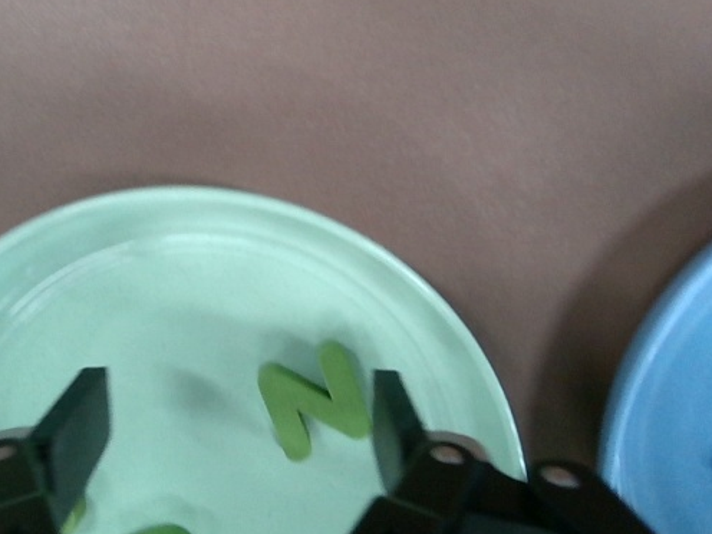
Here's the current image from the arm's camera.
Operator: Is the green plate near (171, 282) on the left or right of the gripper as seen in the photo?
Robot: The green plate near (171, 282)? left.
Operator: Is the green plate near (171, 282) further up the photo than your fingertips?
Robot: Yes.
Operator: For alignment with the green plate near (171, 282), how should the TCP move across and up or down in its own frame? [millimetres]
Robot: Go 22 millimetres left and 35 millimetres up.
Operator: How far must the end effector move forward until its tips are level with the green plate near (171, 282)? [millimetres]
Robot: The green plate near (171, 282) is 15 millimetres ahead.
